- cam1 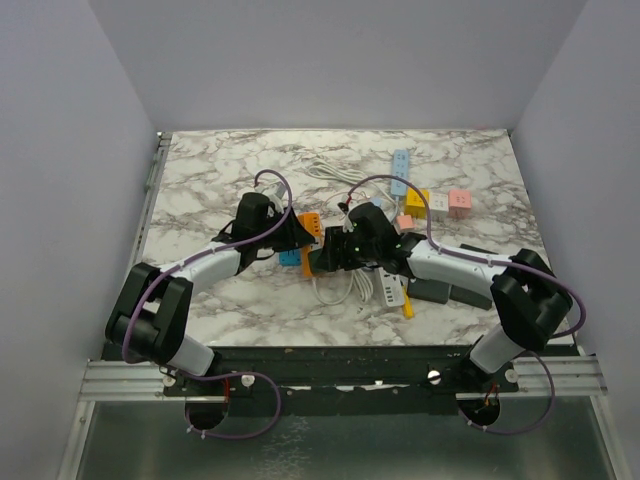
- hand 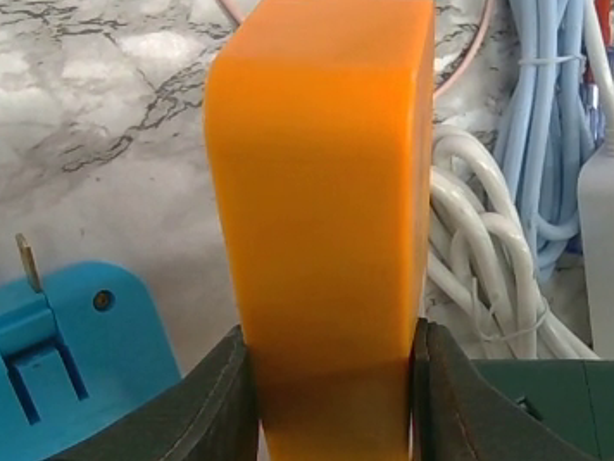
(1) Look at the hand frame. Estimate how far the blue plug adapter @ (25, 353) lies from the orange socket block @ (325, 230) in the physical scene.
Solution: About 0.104 meters, straight-line.
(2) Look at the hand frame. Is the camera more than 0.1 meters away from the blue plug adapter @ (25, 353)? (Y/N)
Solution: Y.
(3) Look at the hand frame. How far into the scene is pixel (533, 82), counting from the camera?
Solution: Estimated at 0.269 meters.
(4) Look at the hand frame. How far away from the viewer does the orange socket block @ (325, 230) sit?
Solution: Maybe 0.108 meters.
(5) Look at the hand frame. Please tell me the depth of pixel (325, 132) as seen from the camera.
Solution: The camera is 0.098 meters from pixel (325, 132).
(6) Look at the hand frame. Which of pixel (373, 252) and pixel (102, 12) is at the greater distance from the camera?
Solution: The farther one is pixel (102, 12).
